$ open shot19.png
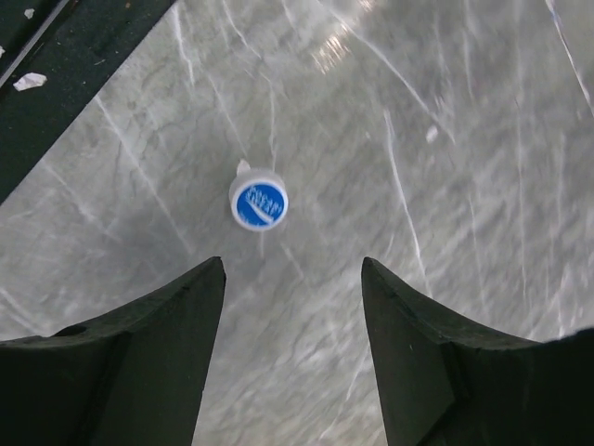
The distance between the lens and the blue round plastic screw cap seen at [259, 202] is 18.6 centimetres.
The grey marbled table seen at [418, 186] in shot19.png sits 21.8 centimetres from the camera.
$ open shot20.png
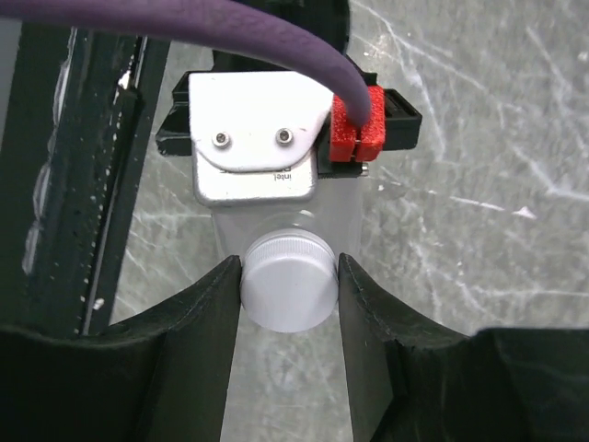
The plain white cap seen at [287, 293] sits 13.9 centimetres from the camera.
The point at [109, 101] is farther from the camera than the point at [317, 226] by 22.2 centimetres.
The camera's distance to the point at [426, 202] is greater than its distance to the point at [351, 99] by 30.8 centimetres.
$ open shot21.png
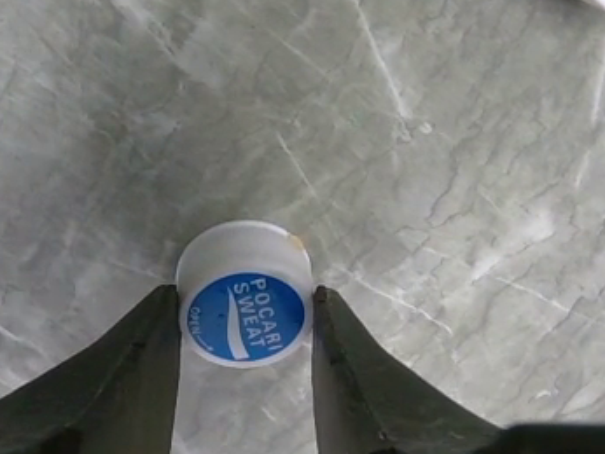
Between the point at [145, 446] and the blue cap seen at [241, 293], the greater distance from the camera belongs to the blue cap seen at [241, 293].
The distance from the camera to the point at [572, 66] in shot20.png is 38.5 centimetres.
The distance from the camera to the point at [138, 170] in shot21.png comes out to 13.8 centimetres.
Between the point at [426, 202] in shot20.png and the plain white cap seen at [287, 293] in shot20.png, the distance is 29.5 centimetres.
